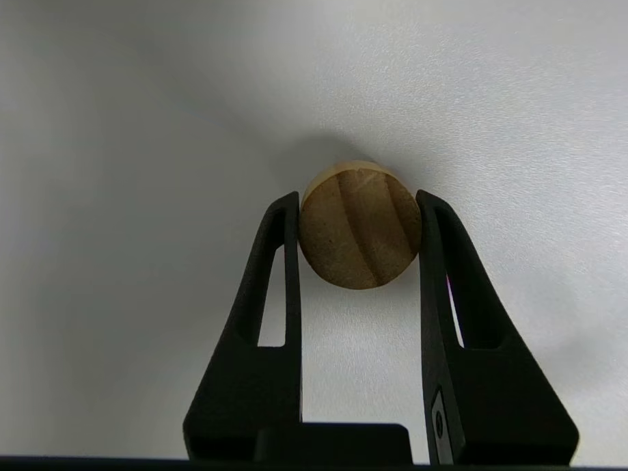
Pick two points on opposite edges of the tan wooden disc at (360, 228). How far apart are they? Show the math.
Physical span: about 3.4 cm
Edges: (360, 161), (360, 289)
Span in pixels = 289 - 161 = 128 px
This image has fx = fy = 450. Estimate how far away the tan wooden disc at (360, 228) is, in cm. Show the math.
Distance = focal length * physical span / span in pixels = 450 * 3.4 / 128 = 12.0 cm
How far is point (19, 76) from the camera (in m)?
0.15
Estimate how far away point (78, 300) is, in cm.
16.4
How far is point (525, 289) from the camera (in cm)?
15.9
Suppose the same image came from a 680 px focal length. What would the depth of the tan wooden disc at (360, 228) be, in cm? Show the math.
Distance = focal length * physical span / span in pixels = 680 * 3.4 / 128 = 18.1 cm
